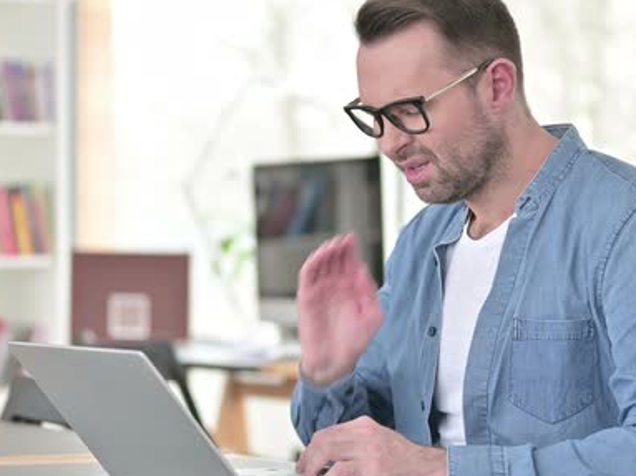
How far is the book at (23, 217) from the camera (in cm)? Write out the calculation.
Edge pixels: (16, 188), (26, 254)
True span ≈ 23.4 cm
Apparent span = sqrt((26 - 16)^2 + (254 - 188)^2) = 67 px
Focal length ≈ 1720 px
Depth = focal length * true span / apparent span = 1720 * 23.4 / 67 = 600.7 cm
